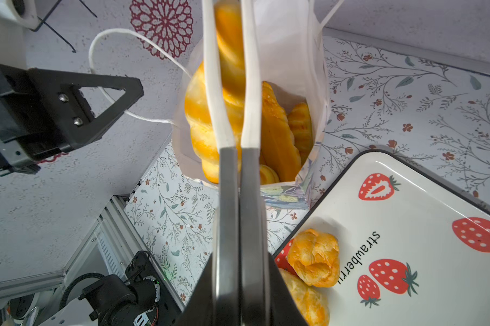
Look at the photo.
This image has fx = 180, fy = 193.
How far forward, along the gripper's axis, is the strawberry tray located at (422, 245) from the tips of the jaws? Roughly 14.1 centimetres.
Whether the strawberry tray located at (422, 245) is to the gripper's right. Write 1 for yes and 0 for no. 1
